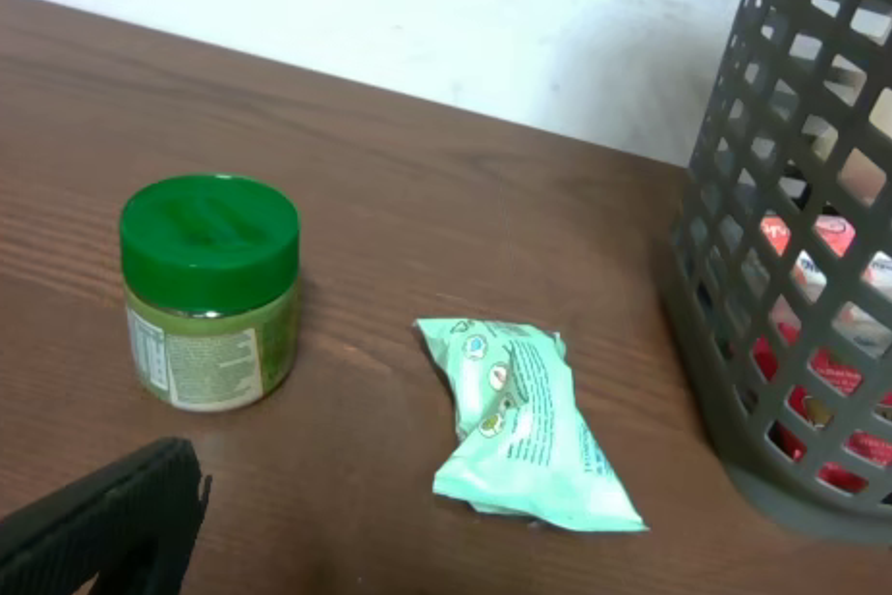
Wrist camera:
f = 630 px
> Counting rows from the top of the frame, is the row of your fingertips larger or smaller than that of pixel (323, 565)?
Smaller.
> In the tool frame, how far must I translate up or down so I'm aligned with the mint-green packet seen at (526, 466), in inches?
4.2 in down.
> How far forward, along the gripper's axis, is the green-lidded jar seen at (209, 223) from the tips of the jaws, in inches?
6.0 in.
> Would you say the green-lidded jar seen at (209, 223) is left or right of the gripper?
Left.
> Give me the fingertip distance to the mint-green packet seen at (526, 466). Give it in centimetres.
15.3 cm.
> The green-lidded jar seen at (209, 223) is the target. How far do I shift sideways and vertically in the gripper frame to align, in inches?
4.5 in left / 1.0 in down.
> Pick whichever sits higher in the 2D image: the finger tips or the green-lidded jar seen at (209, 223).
The green-lidded jar seen at (209, 223).
